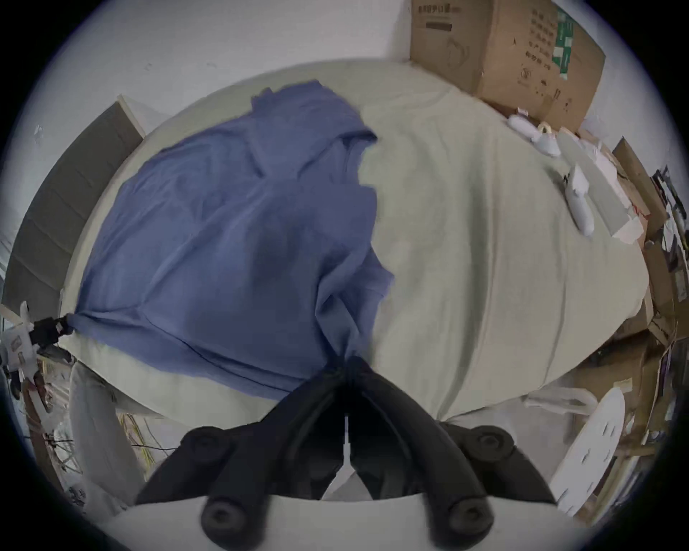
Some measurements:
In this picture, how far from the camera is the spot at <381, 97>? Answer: 0.28 m
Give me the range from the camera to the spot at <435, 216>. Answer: 0.17 m
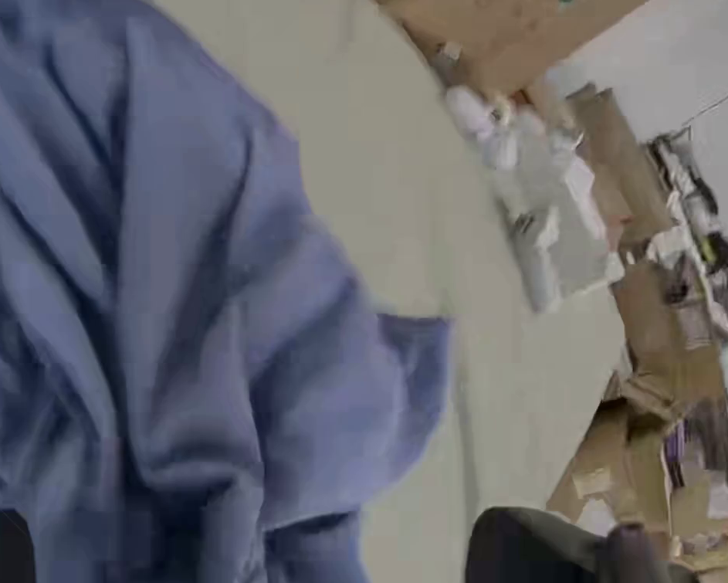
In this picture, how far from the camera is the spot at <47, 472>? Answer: 0.10 m
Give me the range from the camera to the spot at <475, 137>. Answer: 0.54 m
